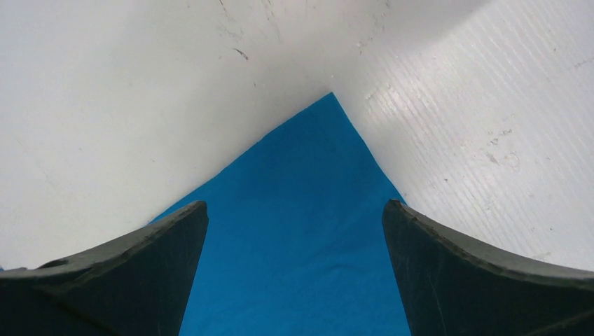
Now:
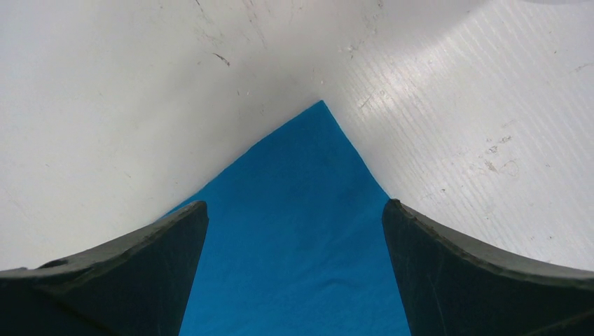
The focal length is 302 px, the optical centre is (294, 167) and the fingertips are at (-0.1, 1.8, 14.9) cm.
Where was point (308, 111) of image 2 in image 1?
[319, 102]
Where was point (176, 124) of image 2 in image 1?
[197, 114]
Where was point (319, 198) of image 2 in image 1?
[326, 185]
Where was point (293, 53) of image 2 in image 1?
[306, 48]
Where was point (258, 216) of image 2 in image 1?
[268, 201]
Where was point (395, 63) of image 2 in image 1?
[401, 58]
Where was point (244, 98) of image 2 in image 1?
[260, 90]
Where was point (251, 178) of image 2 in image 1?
[263, 165]
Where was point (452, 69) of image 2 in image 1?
[455, 65]
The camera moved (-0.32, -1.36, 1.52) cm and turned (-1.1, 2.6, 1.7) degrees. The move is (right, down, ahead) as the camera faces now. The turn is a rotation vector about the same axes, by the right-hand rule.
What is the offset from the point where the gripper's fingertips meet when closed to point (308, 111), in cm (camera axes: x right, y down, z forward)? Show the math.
Same point in image 1: (319, 102)
Lens distortion: small
Corrected for the turn = (319, 102) rotated by (1.1, -2.6, -1.7) degrees = (303, 96)
Parallax in y = 96 − 111 = -15 px
Pixels from centre = 96 − 167 = -71 px
Depth = (focal length × move down − pixels from centre × move ahead) ÷ parallax = (302 × (-1.36) − (-71) × 1.52) ÷ (-15) = (-410.72 − (-107.92)) ÷ (-15) = -302.8 ÷ (-15) = 20.2 cm
Right of the camera = (x − centre x) × depth ÷ focal length = (308 − 294) × 20.2 ÷ 302 = 0.9 cm
Down from the camera = (y − centre y) × depth ÷ focal length = (111 − 167) × 20.2 ÷ 302 = -3.7 cm
Offset = (right, down, depth) − fingertips = (0.9, -3.7, 20.2) − (-0.1, 1.8, 14.9) = (1.0, -5.5, 5.3) cm
If I closed now, would that point be between the fingertips? no
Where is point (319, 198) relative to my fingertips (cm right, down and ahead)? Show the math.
Same point in image 1: (326, 185)
Lens distortion: small
Corrected for the turn = (326, 185) rotated by (1.1, -2.6, -1.7) degrees = (313, 178)
Parallax in y = 178 − 198 = -20 px
Pixels from centre = 178 − 167 = 11 px
Depth = (focal length × move down − pixels from centre × move ahead) ÷ parallax = (302 × (-1.36) − 11 × 1.52) ÷ (-20) = (-410.72 − 16.72) ÷ (-20) = -427.44 ÷ (-20) = 21.4 cm
Right of the camera = (x − centre x) × depth ÷ focal length = (319 − 294) × 21.4 ÷ 302 = 1.8 cm
Down from the camera = (y − centre y) × depth ÷ focal length = (198 − 167) × 21.4 ÷ 302 = 2.2 cm
Offset = (right, down, depth) − fingertips = (1.8, 2.2, 21.4) − (-0.1, 1.8, 14.9) = (1.9, 0.4, 6.5) cm
If I closed now, would that point be between the fingertips? no
